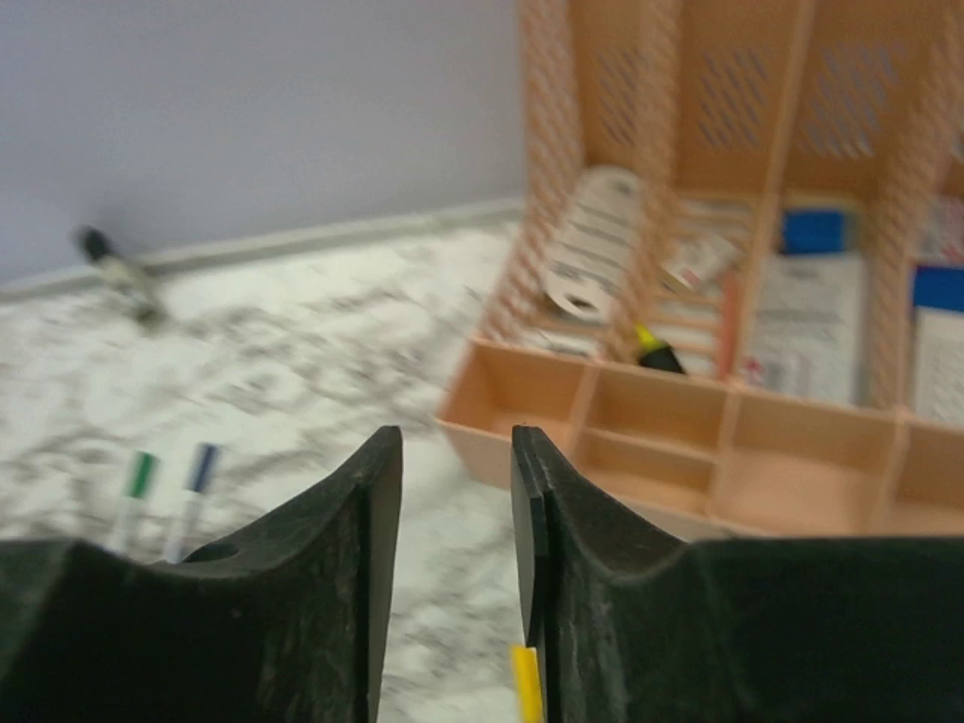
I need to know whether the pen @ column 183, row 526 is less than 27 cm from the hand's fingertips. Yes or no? no
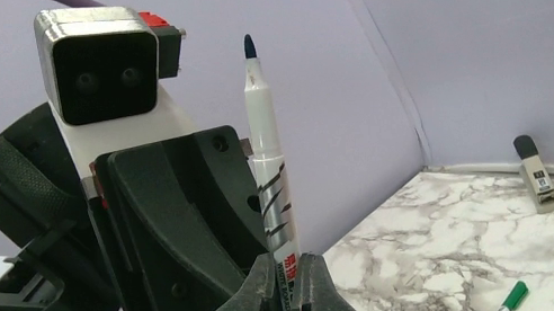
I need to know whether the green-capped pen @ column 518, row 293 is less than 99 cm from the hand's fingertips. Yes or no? yes
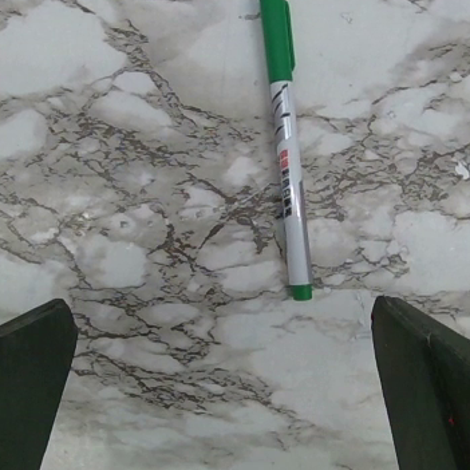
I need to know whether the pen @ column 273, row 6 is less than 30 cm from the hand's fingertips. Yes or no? yes
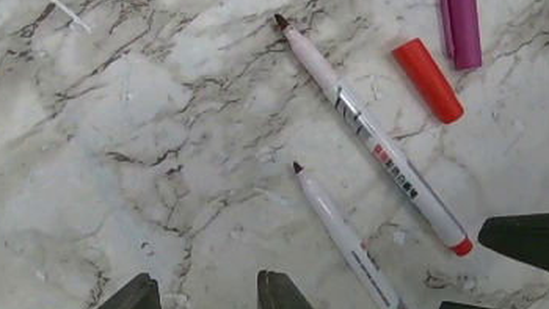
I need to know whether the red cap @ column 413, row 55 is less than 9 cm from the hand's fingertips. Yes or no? no
